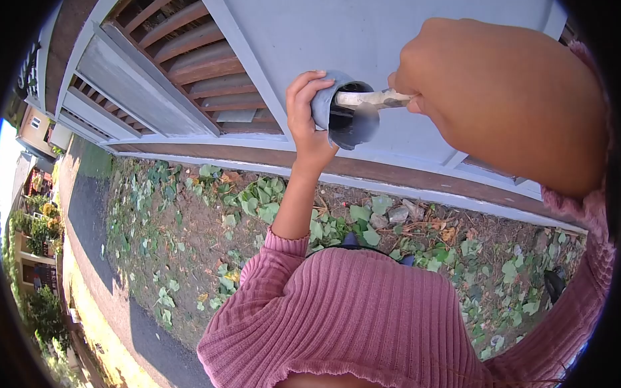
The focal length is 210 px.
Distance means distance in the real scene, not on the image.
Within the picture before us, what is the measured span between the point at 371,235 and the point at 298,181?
1.05 meters

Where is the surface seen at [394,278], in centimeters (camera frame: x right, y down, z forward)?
(10.4, 10.4, 22.3)

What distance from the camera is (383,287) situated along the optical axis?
0.21 m

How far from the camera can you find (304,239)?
345mm

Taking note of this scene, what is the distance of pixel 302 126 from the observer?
215 millimetres

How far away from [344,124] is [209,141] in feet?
3.14

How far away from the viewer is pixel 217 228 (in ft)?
4.68

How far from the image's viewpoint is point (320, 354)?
5.28 inches

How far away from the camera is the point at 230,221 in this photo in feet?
4.70

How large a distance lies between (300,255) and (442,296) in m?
0.24

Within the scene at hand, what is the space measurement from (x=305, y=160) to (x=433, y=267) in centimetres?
129.7

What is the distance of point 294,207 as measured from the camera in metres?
0.31

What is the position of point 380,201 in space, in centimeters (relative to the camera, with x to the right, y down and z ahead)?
(44.1, 4.8, 124.4)

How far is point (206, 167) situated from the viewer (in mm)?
1434

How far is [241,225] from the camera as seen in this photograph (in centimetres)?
141.7

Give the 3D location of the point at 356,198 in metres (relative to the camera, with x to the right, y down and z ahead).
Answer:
(0.287, 0.026, 1.263)

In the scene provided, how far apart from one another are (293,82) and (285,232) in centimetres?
22.4

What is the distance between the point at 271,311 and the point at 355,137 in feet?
0.67
